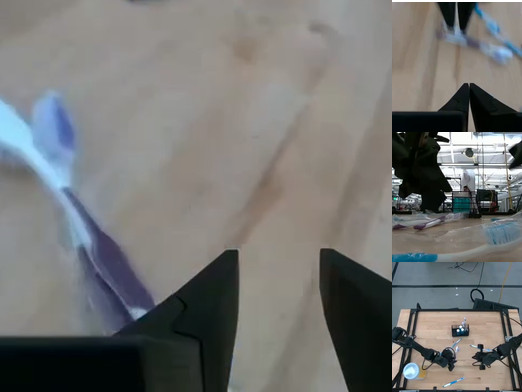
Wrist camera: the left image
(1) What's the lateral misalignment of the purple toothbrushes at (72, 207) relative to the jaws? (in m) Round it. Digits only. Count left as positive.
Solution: 0.08
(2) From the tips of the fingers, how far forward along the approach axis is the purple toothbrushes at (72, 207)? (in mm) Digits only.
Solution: 41
